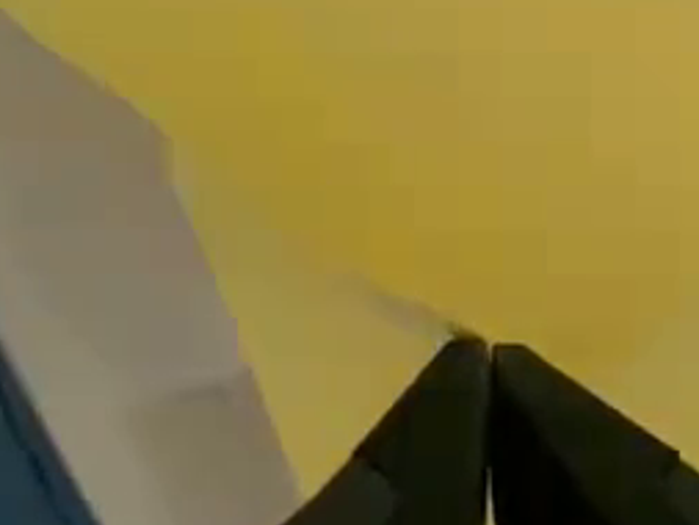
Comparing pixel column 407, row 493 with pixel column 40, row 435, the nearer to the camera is pixel column 407, row 493.
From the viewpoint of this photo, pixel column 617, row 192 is 8.6in away.
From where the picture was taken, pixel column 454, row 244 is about 8.8in away.
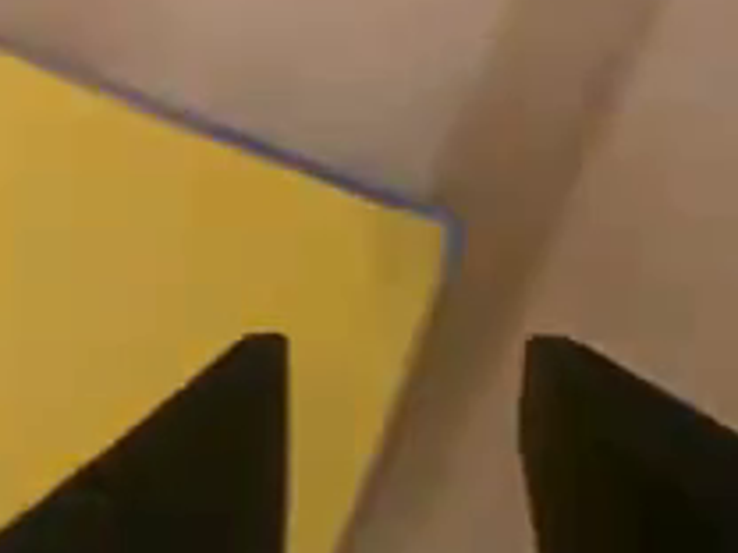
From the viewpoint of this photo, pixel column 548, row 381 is 4.2in away.
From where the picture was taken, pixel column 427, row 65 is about 5.7in away.
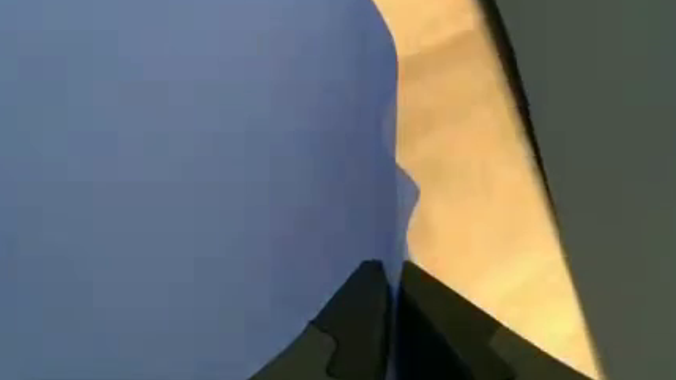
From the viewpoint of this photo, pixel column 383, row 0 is 8.9in away.
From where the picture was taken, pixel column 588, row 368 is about 11.9in away.
